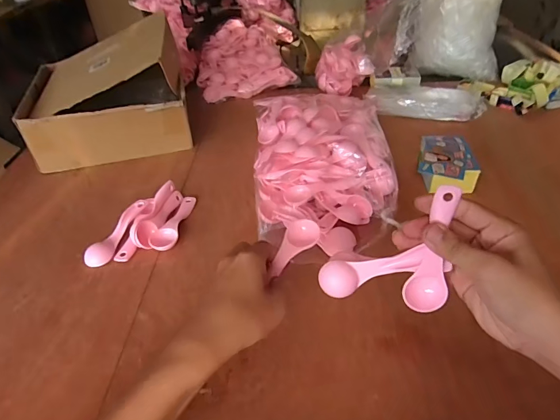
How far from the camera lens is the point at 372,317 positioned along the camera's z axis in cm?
40.1

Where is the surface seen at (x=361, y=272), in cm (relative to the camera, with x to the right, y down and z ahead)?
(7.4, 5.7, 35.0)

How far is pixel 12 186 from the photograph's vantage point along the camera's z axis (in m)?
0.626

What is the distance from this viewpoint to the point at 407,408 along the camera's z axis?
0.329m

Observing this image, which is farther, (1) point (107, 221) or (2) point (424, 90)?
(2) point (424, 90)

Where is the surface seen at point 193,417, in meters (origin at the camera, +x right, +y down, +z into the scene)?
(-0.073, 0.176, 0.325)

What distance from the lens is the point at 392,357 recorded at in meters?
0.366

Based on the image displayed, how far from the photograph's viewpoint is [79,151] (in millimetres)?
648

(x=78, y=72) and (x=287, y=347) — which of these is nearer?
(x=287, y=347)

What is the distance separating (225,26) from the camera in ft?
3.468

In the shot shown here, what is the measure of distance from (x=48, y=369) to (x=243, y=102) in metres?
0.654

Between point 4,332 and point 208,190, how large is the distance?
1.014 feet

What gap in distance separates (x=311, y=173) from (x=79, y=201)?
1.175ft

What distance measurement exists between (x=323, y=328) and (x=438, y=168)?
28.6 cm

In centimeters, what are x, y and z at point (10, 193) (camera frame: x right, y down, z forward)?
(-42.7, -2.7, 60.7)

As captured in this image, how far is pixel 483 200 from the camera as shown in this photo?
54.6 cm

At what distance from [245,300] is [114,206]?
0.365 m

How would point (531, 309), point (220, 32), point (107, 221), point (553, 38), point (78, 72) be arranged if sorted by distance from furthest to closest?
point (553, 38) > point (220, 32) > point (78, 72) > point (107, 221) > point (531, 309)

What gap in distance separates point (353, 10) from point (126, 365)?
1.045 m

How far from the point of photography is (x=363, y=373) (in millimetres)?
355

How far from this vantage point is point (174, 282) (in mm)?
456

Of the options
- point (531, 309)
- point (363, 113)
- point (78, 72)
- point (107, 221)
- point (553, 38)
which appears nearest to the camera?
point (531, 309)
